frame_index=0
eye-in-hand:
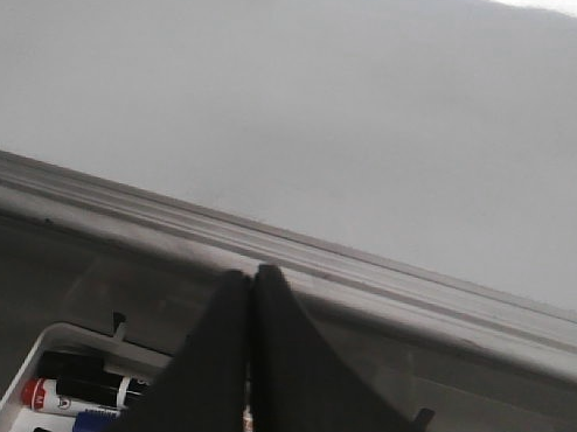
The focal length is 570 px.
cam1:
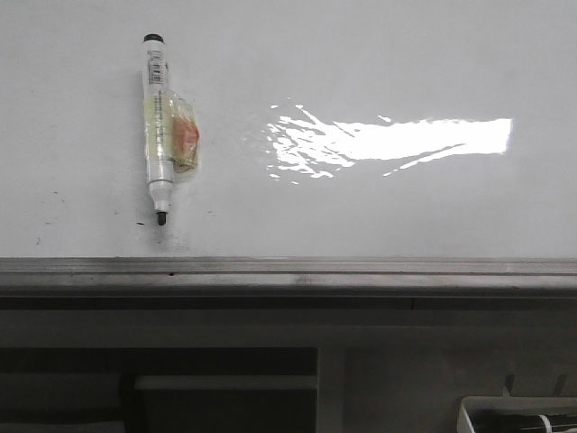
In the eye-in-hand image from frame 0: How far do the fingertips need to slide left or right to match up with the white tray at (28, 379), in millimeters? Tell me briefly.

Roughly 110 mm to the left.

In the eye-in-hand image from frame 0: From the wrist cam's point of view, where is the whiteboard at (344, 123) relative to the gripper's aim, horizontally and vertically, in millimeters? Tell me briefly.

Jog 33 mm to the right and 11 mm up.

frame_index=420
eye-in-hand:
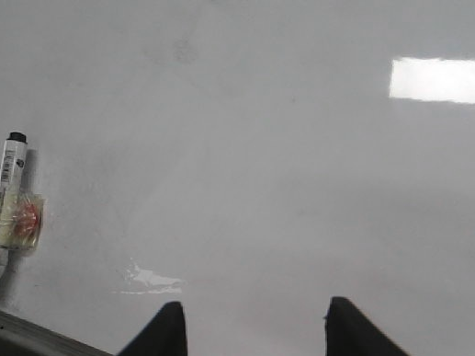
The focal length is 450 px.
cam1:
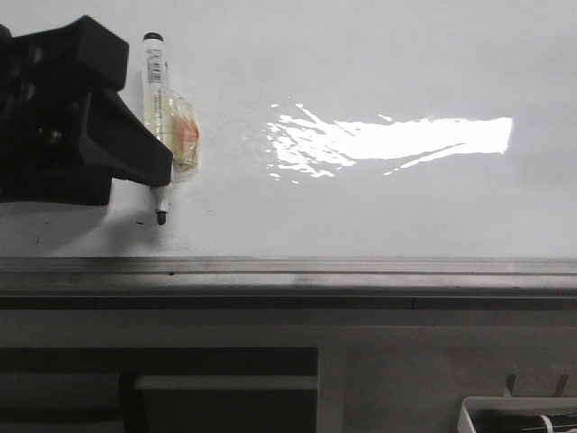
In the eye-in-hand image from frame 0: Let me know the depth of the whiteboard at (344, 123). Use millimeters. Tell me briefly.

204 mm from the camera.

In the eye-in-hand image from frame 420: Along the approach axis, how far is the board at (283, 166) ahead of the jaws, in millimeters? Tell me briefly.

Something like 199 mm.

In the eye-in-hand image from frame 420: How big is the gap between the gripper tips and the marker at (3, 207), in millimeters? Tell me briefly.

316 mm away.

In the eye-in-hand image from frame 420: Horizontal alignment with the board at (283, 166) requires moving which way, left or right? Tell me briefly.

Hmm, right.

